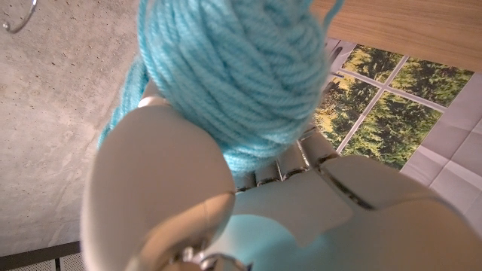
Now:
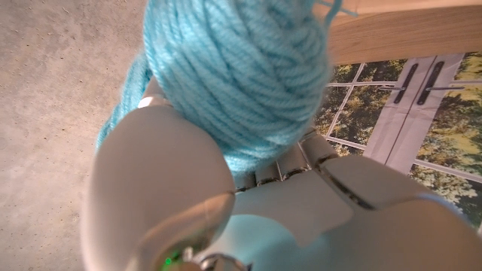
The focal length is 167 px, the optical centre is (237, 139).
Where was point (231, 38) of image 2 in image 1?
moved
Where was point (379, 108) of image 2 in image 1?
hidden
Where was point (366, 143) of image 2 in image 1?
hidden
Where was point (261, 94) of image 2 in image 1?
moved
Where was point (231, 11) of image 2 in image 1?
moved
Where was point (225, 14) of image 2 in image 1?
moved
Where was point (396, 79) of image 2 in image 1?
hidden
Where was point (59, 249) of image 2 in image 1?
out of view
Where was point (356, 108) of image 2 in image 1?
hidden
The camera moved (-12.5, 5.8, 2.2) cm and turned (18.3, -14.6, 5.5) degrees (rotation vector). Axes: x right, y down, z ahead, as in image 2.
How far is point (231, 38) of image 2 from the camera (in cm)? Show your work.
In image 1: it moved, so can't triangulate
Depth ≈ 6.3 cm
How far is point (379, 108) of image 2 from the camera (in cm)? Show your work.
In image 1: hidden, so can't triangulate
Depth ≈ 49.1 cm
